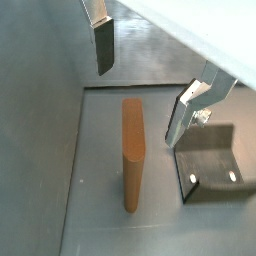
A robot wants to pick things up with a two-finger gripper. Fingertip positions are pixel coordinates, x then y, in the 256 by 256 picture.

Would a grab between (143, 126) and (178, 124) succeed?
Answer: No

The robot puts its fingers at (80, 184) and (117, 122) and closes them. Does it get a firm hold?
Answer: No

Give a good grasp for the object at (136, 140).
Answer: [[113, 146], [150, 145]]

